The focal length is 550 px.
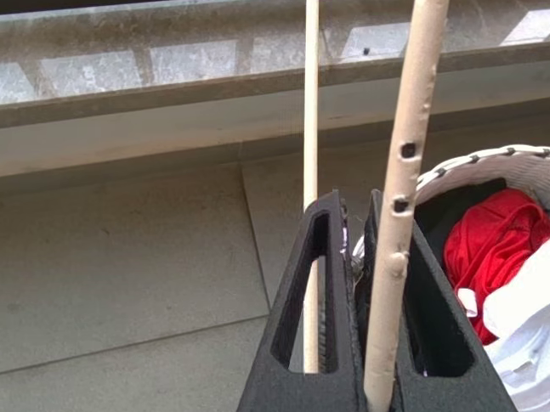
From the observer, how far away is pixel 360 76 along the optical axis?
59.9 cm

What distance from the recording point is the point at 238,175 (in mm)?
860

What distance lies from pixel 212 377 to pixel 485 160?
0.474 meters

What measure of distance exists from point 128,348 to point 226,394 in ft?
0.489

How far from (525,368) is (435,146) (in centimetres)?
52.9

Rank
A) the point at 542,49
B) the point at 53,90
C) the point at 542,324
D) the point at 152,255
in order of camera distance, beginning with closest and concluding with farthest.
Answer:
the point at 542,324, the point at 53,90, the point at 542,49, the point at 152,255

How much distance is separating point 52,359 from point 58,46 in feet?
1.405

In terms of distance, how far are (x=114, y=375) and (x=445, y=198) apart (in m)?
0.499

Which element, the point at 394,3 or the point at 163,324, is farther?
the point at 163,324

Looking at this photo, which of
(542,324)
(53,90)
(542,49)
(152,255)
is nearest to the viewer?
(542,324)

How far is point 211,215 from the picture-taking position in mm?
838

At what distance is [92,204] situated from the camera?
82.0cm

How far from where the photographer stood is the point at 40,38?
1.769 ft

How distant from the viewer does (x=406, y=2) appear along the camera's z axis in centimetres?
61.7

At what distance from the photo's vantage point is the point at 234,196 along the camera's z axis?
853 mm

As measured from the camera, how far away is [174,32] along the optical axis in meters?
0.552

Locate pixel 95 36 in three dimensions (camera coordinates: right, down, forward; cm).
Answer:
(-16.8, -15.8, 54.1)

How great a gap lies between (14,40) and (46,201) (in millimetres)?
323

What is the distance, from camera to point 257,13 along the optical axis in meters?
0.577

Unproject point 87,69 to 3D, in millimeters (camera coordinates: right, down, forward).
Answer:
(-171, -125, 529)

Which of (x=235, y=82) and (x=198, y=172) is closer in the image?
(x=235, y=82)

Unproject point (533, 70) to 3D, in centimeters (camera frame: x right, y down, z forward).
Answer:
(33.9, -17.8, 71.6)

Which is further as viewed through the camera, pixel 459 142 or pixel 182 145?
pixel 459 142
